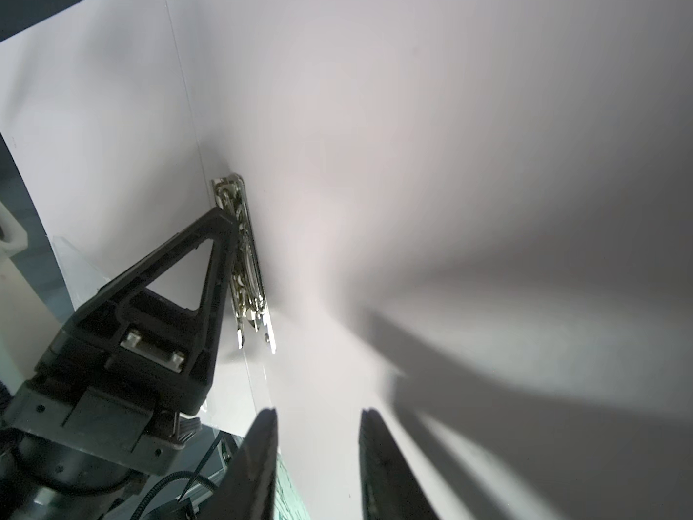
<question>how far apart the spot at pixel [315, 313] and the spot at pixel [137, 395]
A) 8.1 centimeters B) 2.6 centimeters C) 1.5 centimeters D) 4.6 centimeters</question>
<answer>A</answer>
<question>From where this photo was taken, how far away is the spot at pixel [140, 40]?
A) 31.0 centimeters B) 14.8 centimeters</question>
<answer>B</answer>
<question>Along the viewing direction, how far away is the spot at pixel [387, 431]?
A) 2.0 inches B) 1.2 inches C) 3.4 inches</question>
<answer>C</answer>
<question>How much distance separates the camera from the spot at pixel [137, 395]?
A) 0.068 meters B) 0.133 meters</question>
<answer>B</answer>
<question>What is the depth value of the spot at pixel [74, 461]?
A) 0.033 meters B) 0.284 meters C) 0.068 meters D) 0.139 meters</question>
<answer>D</answer>
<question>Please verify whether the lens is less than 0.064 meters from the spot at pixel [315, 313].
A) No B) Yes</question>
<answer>A</answer>
